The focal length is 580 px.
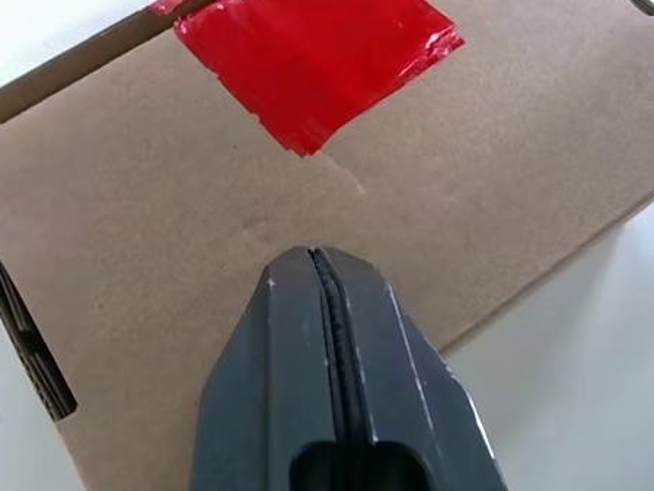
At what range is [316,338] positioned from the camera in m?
0.068

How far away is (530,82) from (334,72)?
41 millimetres

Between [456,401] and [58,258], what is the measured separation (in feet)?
0.255

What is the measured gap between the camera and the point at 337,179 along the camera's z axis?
0.371ft

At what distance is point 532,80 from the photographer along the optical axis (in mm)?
122

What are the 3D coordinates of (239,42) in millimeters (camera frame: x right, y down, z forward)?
(-20, -46, 126)

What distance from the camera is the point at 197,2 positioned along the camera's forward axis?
134mm

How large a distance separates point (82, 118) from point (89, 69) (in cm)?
1.9

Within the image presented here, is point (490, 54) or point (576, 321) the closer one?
point (490, 54)

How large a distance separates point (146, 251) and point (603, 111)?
0.095m

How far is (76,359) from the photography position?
9.7 cm

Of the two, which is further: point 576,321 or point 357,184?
point 576,321

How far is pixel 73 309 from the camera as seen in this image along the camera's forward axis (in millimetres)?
101

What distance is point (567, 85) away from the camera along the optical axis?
122 millimetres

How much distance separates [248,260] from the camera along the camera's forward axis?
0.106 meters

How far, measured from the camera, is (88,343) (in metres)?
0.098

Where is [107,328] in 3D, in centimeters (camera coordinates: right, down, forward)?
(-3.9, 1.5, 10.0)

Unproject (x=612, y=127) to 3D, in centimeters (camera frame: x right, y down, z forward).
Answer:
(5.6, -2.4, 11.8)

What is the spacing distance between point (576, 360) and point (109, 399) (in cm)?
13.0

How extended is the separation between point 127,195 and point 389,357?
6.7 cm

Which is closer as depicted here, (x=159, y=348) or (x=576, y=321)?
(x=159, y=348)
